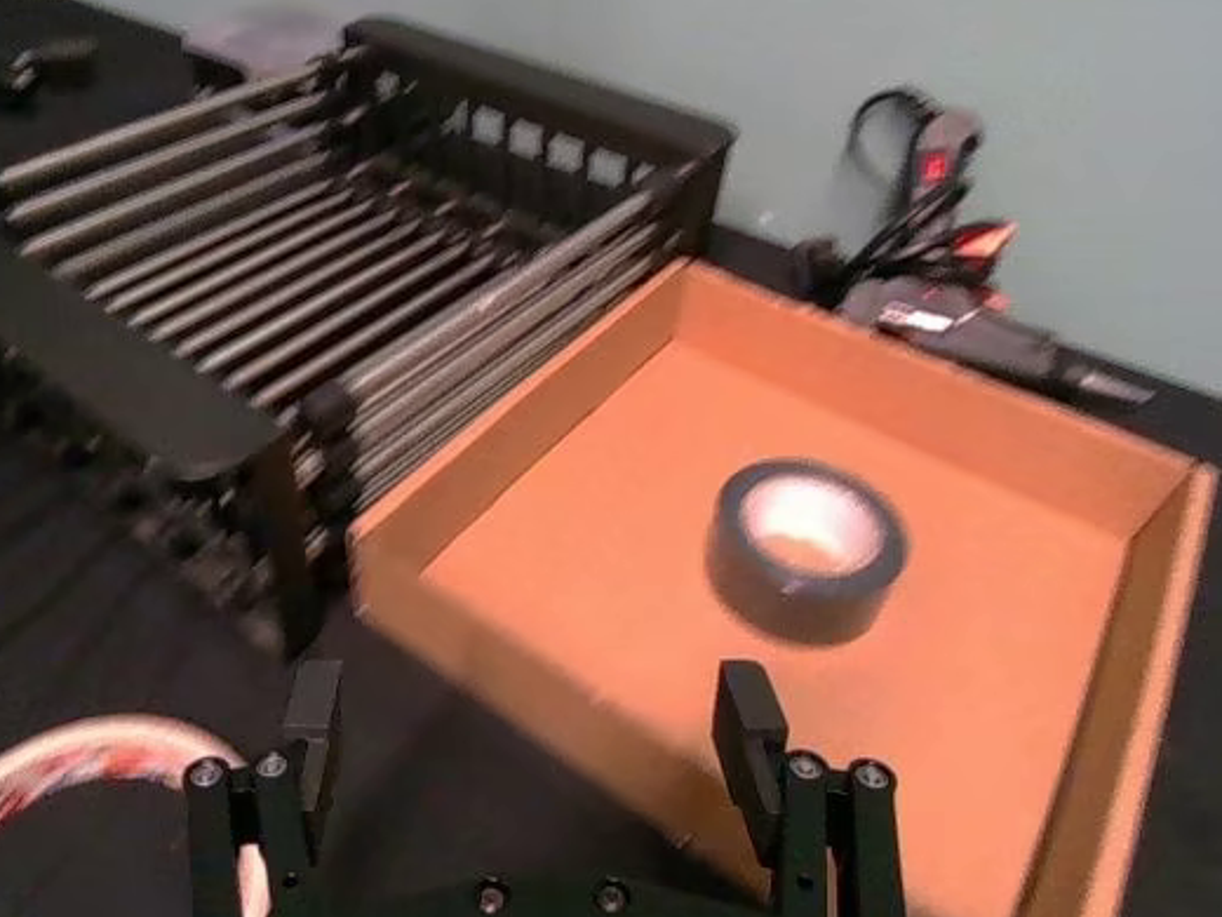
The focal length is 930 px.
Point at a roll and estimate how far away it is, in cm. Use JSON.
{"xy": [804, 544], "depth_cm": 31.4}
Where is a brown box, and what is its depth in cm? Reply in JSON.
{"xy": [532, 563], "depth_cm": 31.0}
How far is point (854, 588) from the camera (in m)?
0.270
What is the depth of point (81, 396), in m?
0.237
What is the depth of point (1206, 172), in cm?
35.8
